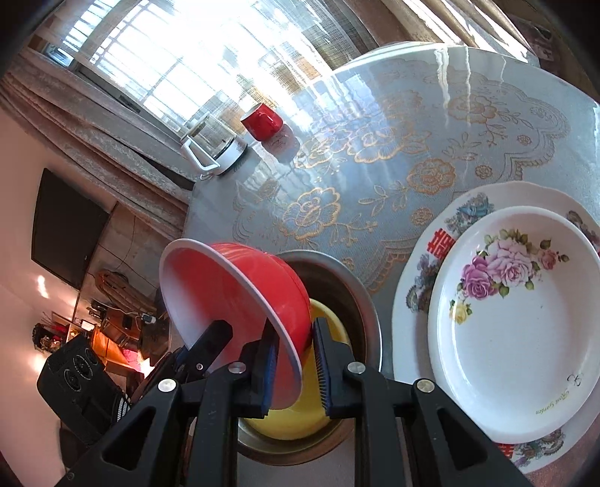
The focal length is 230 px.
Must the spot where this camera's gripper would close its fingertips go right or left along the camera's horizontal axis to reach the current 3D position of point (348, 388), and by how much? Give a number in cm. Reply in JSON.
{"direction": "right", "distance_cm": 1.8}

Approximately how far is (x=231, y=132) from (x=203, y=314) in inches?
23.35

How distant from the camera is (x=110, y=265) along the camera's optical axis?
1.300 meters

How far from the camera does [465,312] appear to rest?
4.73 inches

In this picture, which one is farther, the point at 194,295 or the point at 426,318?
the point at 194,295

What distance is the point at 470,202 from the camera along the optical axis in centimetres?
12.9

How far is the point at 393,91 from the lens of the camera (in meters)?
0.327

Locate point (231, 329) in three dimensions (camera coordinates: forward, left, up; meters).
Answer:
(0.165, 0.048, -0.051)

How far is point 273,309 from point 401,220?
17.2cm

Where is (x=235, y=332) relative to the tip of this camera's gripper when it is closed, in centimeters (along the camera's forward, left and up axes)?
(3.6, 4.7, -1.7)

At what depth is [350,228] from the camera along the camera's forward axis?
0.793ft

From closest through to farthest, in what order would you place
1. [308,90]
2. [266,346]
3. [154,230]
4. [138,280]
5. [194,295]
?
1. [266,346]
2. [194,295]
3. [308,90]
4. [154,230]
5. [138,280]

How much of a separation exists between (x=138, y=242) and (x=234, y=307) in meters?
1.492

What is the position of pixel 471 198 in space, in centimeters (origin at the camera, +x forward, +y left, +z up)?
(12.8, -13.0, 4.7)

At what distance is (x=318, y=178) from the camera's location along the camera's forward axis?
1.051 feet

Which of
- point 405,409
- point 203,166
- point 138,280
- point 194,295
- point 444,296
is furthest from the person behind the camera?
point 138,280

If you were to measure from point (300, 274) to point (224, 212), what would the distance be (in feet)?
1.071

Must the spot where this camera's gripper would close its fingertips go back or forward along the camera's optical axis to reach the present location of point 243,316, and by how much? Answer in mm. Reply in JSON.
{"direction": "forward", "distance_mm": 35}

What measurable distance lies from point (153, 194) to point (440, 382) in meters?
1.269

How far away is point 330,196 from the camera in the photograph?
0.942 feet

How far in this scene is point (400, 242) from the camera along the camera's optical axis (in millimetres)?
198

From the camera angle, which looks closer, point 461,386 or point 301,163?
point 461,386

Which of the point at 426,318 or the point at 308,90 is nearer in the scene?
the point at 426,318

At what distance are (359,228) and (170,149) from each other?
3.273 feet

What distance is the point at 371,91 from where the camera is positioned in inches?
14.68

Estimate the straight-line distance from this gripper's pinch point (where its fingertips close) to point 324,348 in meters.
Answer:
0.040

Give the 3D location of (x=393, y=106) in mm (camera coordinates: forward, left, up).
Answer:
(302, -169, 265)
